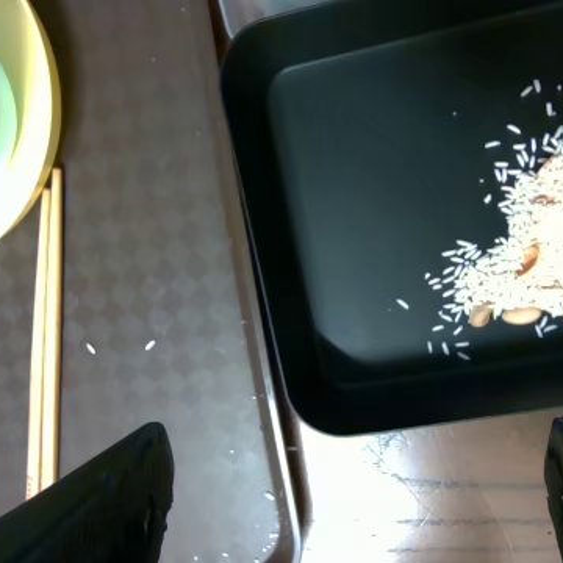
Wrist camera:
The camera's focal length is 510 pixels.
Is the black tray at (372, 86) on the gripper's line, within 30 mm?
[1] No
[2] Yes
1
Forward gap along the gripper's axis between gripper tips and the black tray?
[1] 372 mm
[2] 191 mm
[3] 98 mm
2
